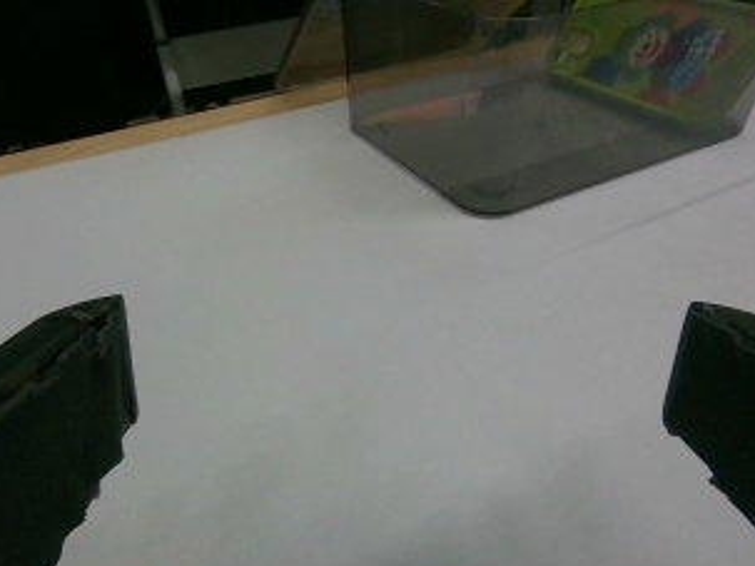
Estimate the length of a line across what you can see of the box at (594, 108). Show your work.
Real size ≈ 25.3 cm
Endpoints: (352, 108), (751, 108)
Apparent size = 751 - 352 = 399 px
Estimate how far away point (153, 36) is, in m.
1.520
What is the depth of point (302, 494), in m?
0.174
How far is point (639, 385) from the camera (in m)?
0.200
